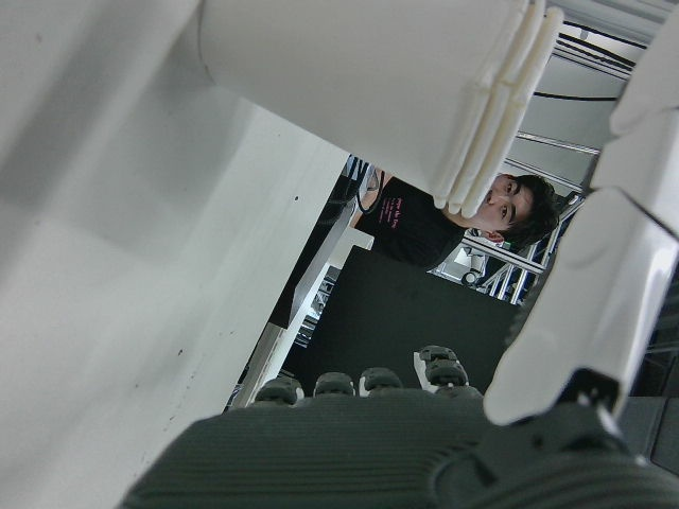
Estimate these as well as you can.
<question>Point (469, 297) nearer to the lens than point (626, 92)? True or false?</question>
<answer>False.</answer>
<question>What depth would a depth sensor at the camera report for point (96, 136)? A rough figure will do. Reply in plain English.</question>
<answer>15 cm.</answer>
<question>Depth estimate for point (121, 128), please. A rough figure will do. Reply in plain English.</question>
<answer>Looks like 16 cm.</answer>
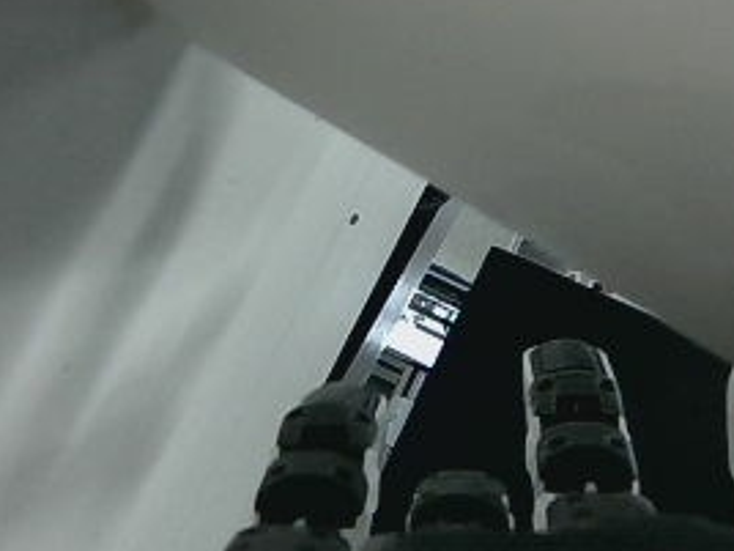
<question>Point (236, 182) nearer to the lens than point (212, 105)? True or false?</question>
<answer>False.</answer>
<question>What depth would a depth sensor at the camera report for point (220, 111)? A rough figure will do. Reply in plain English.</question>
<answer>22 cm.</answer>
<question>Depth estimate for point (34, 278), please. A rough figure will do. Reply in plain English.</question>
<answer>Looks like 18 cm.</answer>
